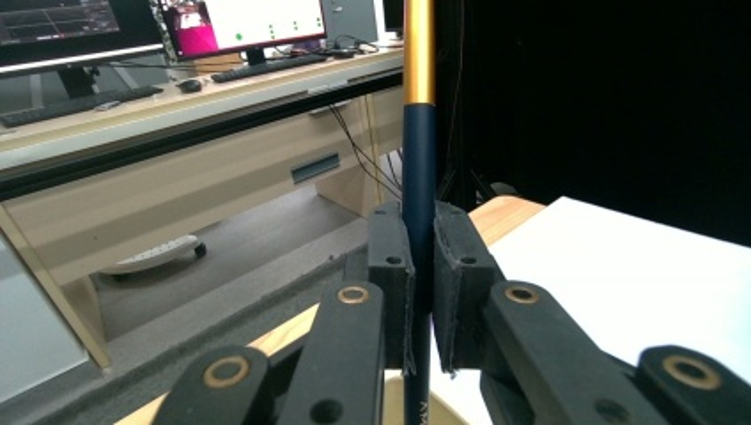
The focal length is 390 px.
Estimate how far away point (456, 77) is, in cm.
126.8
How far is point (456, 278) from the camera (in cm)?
7.8
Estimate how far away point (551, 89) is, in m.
1.224
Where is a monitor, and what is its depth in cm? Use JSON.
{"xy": [209, 27], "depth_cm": 142.5}
